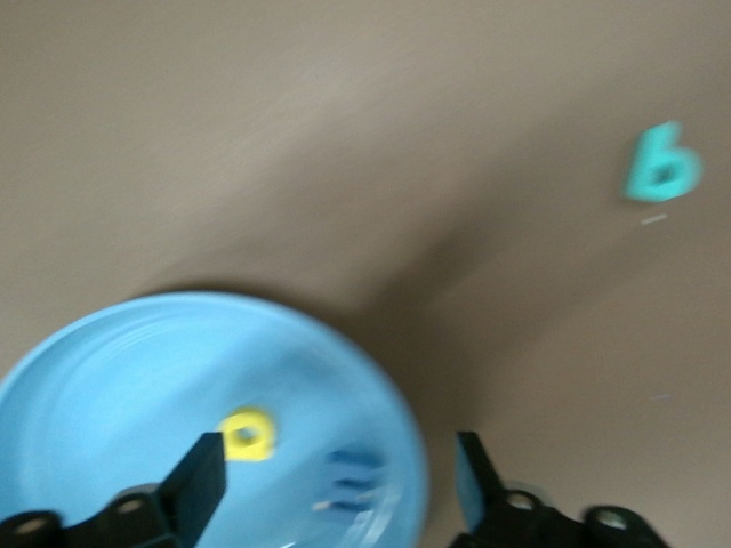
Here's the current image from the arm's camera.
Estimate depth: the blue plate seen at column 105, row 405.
20.6 centimeters
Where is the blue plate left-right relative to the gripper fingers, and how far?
11.3 centimeters to the left
